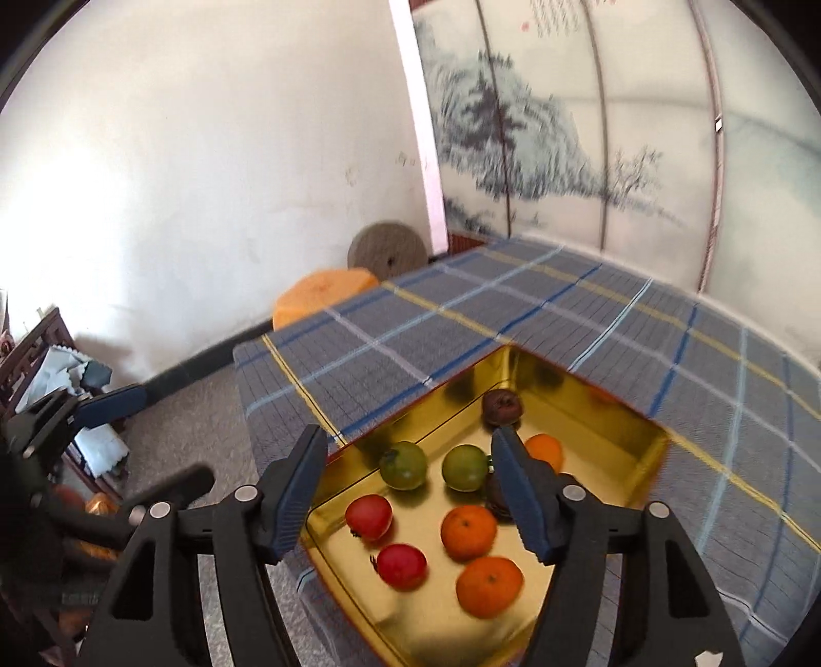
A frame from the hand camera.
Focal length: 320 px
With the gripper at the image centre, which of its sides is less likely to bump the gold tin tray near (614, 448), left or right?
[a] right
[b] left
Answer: b
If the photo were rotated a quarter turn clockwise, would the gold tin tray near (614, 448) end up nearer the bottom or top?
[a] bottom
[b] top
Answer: a
